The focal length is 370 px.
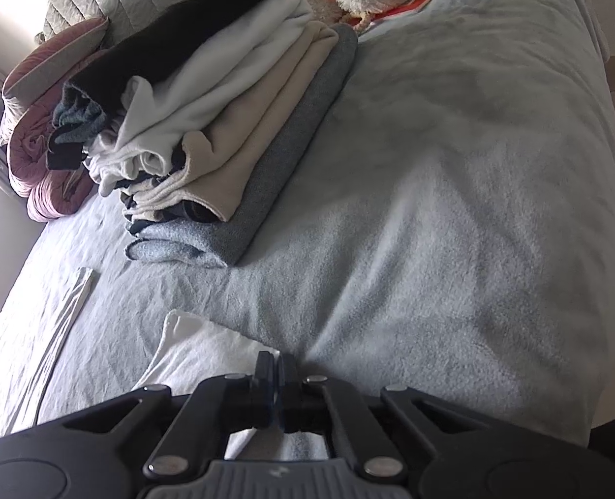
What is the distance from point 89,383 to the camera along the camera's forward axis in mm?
250

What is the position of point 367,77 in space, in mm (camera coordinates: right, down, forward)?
(48, -132, 257)

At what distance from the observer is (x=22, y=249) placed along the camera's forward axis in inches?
76.39

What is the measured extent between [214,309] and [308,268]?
68 millimetres

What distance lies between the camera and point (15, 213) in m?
1.89

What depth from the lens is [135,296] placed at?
0.925 feet

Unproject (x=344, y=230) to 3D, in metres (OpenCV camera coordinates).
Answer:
(0.018, -0.010, 0.181)

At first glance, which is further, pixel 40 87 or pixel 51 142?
pixel 40 87

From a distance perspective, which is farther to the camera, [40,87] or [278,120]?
[40,87]

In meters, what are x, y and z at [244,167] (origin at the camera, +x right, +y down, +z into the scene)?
(-0.038, -0.051, 0.220)

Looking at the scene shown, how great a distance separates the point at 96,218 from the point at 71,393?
39.5cm

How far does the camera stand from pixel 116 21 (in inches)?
33.23

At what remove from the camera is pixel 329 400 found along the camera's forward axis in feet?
0.28

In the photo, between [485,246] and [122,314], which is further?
[122,314]

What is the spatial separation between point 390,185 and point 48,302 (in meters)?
0.60

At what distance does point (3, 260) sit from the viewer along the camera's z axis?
6.061 feet

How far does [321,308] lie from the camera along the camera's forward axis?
0.530ft

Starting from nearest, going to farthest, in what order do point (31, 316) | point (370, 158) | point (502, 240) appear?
1. point (502, 240)
2. point (370, 158)
3. point (31, 316)

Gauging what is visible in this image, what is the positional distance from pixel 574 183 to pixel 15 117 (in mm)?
1264

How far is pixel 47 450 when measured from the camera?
47 mm

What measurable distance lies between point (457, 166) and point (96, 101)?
0.19 metres

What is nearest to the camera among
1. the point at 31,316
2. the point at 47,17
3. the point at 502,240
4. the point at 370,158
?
the point at 502,240
